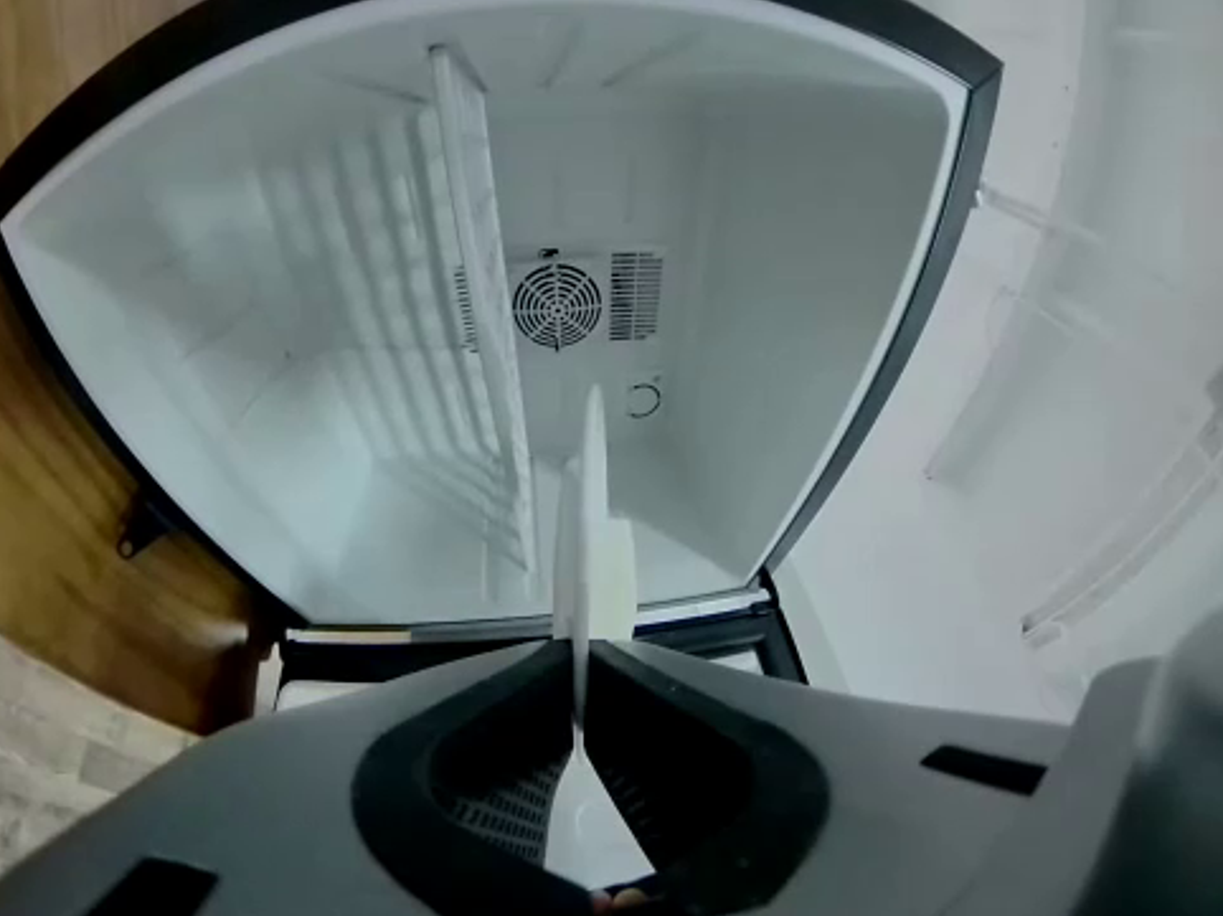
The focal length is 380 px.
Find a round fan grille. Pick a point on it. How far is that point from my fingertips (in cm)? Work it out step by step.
Where the fingertips would meet: at (602, 636), depth: about 11.0 cm
Round fan grille: at (554, 303), depth: about 35.2 cm
Ahead = object depth - fingertip depth = 35.2 - 11.0 = 24.2 cm
Right of the fingertips: about -2.9 cm
Down from the fingertips: about -20.4 cm
Distance = sqrt(ahead^2 + right^2 + down^2) = sqrt(24.2^2 + (-2.9)^2 + (-20.4)^2) = 31.8 cm
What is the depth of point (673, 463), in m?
0.450
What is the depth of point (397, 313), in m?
0.333
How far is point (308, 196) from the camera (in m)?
0.242
